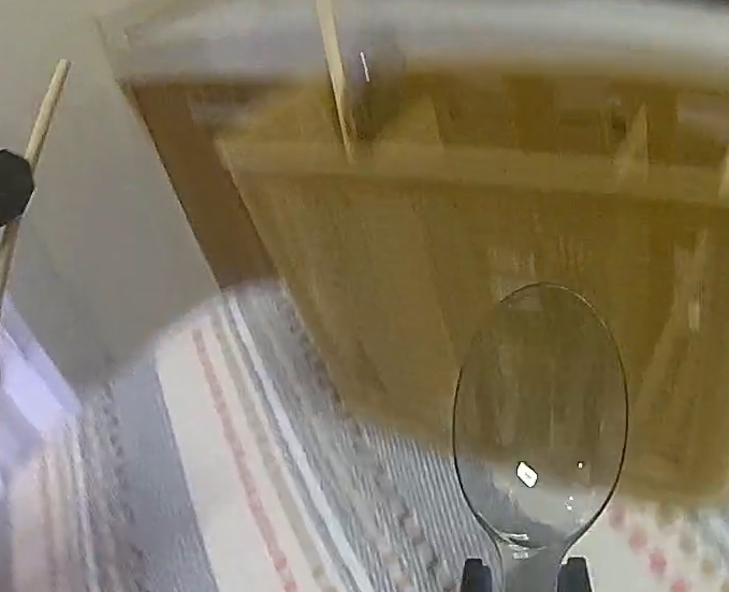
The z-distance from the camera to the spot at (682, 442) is 0.202 m.
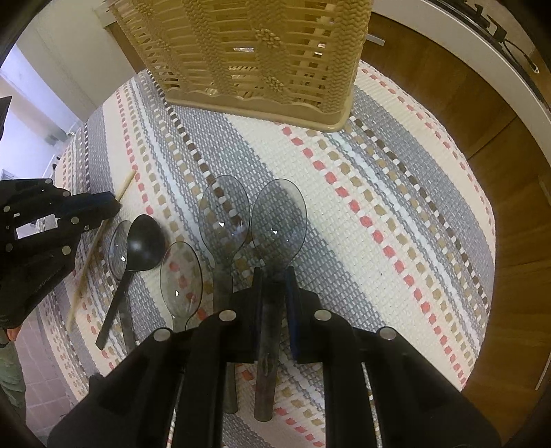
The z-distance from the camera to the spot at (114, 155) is 0.170 m.
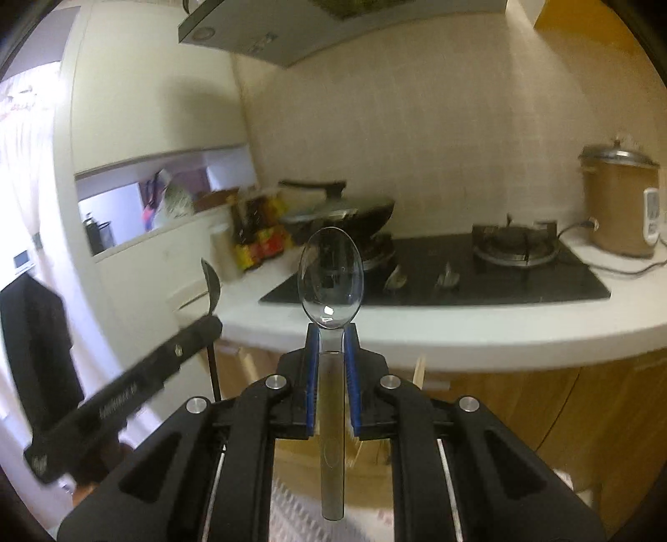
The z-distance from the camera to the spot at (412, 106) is 0.681 m.
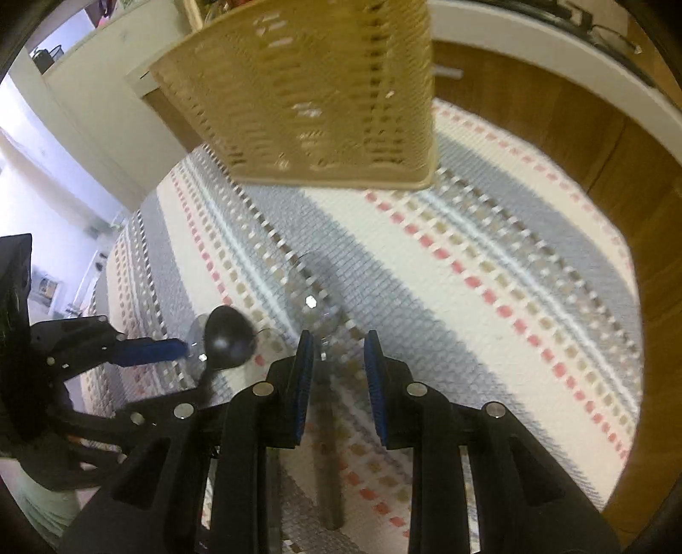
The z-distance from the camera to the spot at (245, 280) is 0.179 m.
